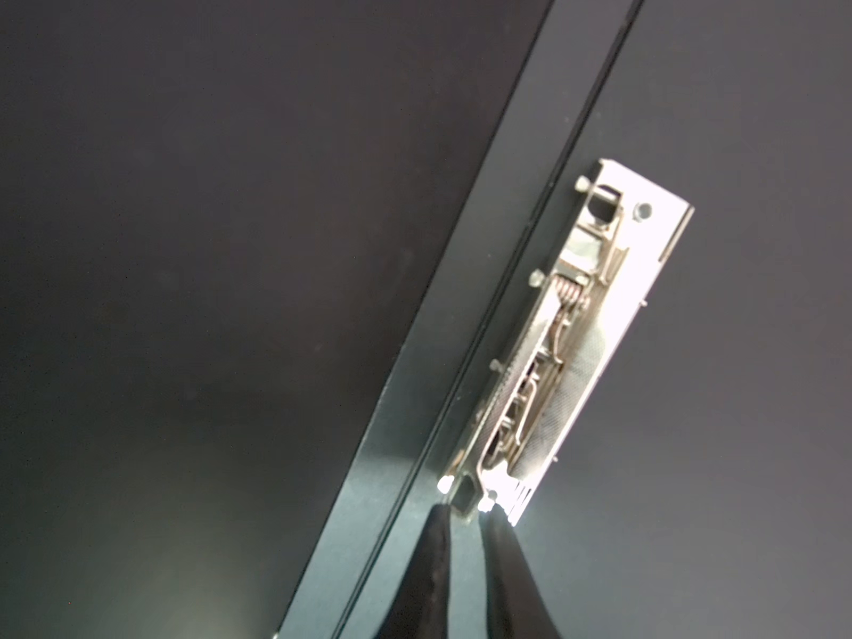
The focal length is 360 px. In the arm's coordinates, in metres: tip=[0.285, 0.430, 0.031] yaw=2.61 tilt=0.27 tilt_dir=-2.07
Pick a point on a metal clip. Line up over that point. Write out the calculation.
Metal clip: pixel (630, 222)
Going straight down, the gripper lands at: (461, 503)
Error right in the image ≈ 0.043 m
Error up in the image ≈ 0.073 m
Image right, in the arm's axes = (cos(yaw), sin(yaw)) = (cos(2.61), sin(2.61)) = (-0.862, 0.507)
Image up, in the arm's axes = (-sin(yaw), cos(yaw)) = (-0.507, -0.862)
Move = error right × image right + error up × image up = 0.043 × (-0.862, 0.507) + 0.073 × (-0.507, -0.862) = (-0.074, -0.041) m
Target = tip + move = (0.285, 0.430) + (-0.074, -0.041) = (0.211, 0.389) m
Distance to move = √((-0.074)² + (-0.041)²) = 0.085 m
Lined up before the move (within 0.02 m)? 0.085 ≥ 0.02, so no
